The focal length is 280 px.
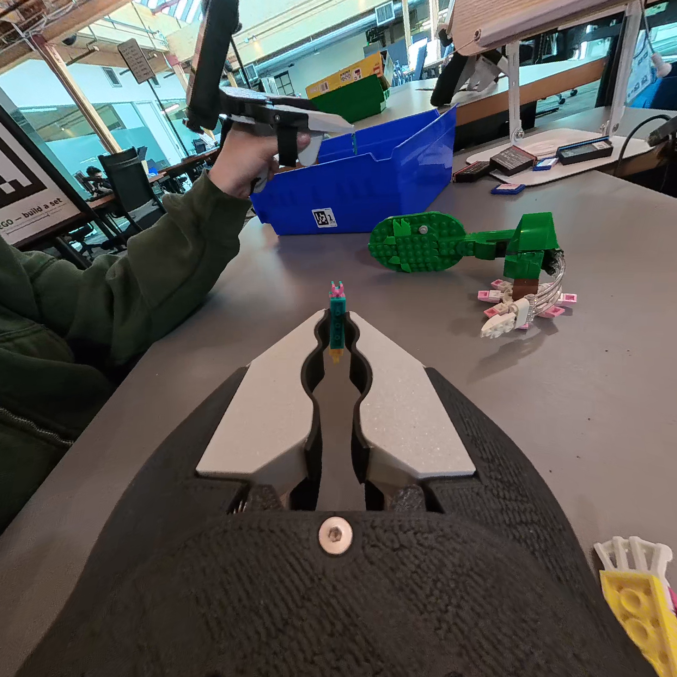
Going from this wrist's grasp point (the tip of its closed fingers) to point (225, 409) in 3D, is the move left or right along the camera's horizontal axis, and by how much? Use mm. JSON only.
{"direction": "left", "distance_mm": 32}

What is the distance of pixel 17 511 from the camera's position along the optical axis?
0.729 ft

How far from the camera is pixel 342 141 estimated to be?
21.40 inches

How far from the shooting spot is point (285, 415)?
0.078 m

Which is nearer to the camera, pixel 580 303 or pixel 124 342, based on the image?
pixel 580 303

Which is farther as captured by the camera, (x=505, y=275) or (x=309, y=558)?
(x=505, y=275)

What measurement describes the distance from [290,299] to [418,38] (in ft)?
23.020

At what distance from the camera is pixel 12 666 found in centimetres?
14.5

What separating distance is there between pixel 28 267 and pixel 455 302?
1.547ft

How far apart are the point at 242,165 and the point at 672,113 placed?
0.628 m

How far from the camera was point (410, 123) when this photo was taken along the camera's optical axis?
1.532 ft

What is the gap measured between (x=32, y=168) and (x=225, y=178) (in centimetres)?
68.8

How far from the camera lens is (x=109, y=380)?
35.1 centimetres

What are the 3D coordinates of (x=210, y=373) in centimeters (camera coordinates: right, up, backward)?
(-12.6, -3.5, -27.9)

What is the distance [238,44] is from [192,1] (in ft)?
3.232

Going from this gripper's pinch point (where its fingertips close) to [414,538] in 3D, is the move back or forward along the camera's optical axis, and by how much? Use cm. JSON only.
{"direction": "back", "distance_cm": 10.4}

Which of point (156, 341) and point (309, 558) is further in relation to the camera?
point (156, 341)

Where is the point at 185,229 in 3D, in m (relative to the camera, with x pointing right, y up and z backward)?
(-0.197, 0.141, -0.366)

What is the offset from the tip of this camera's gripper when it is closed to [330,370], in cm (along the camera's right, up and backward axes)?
(-0.6, -4.0, -8.2)

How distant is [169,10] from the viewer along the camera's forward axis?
4.923 metres

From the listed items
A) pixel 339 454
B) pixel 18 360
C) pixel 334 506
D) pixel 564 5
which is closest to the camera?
pixel 334 506

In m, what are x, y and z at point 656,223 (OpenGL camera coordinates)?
(0.281, 0.102, -0.251)

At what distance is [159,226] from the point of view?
37.0cm

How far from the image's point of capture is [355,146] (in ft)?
1.685

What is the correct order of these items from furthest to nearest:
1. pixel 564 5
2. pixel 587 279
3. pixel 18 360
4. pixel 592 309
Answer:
pixel 564 5
pixel 18 360
pixel 587 279
pixel 592 309

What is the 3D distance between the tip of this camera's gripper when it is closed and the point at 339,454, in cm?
9.0

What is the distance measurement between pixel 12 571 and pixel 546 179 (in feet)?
2.067
